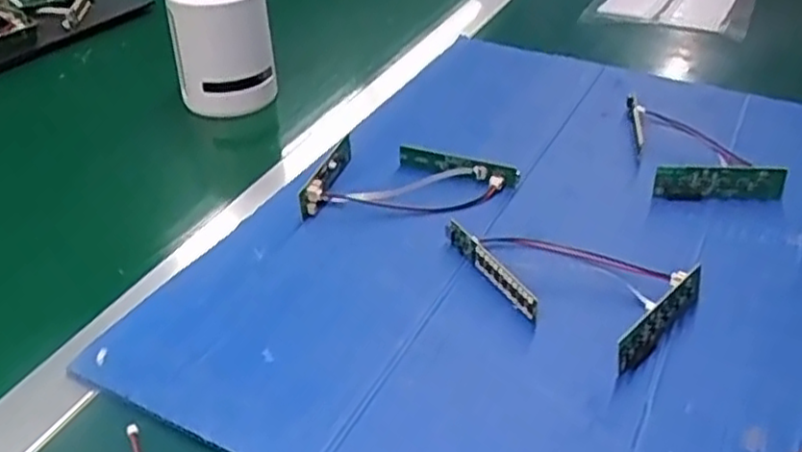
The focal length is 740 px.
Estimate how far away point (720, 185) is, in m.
0.479
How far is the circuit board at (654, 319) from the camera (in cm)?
38.1
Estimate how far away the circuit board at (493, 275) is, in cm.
41.6
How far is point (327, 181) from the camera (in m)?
0.487
